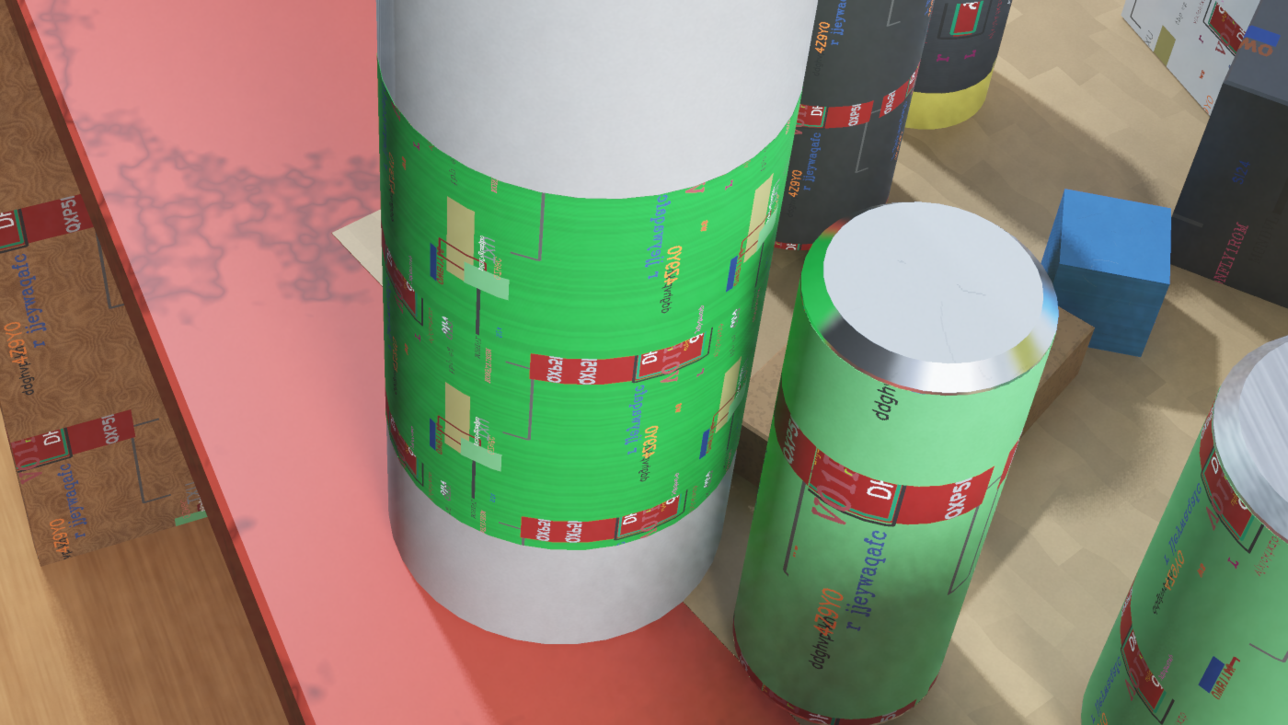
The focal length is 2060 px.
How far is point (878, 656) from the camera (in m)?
0.475
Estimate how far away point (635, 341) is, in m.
0.429
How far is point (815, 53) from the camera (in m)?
0.545
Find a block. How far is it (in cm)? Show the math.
Position in the image: (1110, 266)
Edge pixels: (1091, 347), (1119, 198)
Size in pixels = √((1119 - 1091)² + (347 - 198)²) = 152 px
Actual size ≈ 4.3 cm
Depth = focal length · actual size / size in pixels = 2060 · 4.3 / 152 = 58.3 cm
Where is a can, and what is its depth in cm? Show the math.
Position in the image: (887, 455)
Edge pixels: (771, 426), (996, 503)
Size in pixels = √((996 - 771)² + (503 - 426)²) = 238 px
Actual size ≈ 5.1 cm
Depth = focal length · actual size / size in pixels = 2060 · 5.1 / 238 = 44.1 cm
